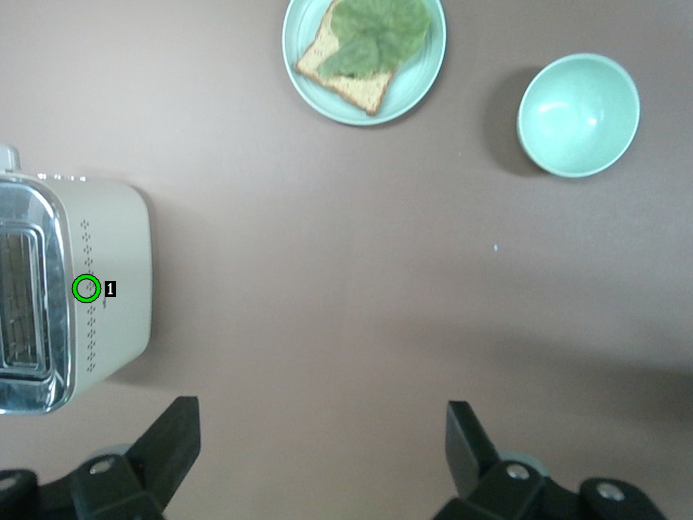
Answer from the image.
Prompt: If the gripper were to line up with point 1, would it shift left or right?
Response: left

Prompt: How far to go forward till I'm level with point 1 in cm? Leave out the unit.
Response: 28.2

